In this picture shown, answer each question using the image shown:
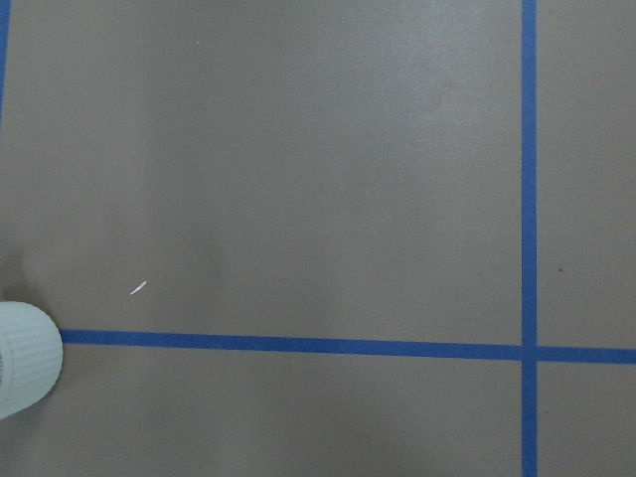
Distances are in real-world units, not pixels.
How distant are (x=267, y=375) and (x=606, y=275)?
242 millimetres

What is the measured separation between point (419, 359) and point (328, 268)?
88mm

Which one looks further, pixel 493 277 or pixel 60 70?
pixel 60 70

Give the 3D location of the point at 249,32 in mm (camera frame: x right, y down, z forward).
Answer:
(-51, -152, 341)

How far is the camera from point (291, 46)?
338 millimetres

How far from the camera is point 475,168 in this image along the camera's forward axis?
322 millimetres

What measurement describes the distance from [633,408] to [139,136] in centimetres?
39.3

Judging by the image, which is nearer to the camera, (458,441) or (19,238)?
(458,441)

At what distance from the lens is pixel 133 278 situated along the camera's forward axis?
332 mm

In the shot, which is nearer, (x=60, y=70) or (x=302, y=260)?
(x=302, y=260)

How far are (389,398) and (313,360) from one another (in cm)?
5.8

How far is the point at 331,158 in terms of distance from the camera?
0.329 meters

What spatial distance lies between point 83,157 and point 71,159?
10mm

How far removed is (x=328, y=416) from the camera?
0.316 meters

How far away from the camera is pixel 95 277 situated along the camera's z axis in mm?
334

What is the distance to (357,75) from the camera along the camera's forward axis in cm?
33.3

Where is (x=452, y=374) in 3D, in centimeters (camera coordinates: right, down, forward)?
(9.2, 9.4, 31.3)

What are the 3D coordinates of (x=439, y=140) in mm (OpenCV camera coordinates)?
(86, -68, 325)

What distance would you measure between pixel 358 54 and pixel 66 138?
0.227 m

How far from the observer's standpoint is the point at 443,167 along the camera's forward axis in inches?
12.74

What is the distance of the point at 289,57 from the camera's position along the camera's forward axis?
33.7 centimetres
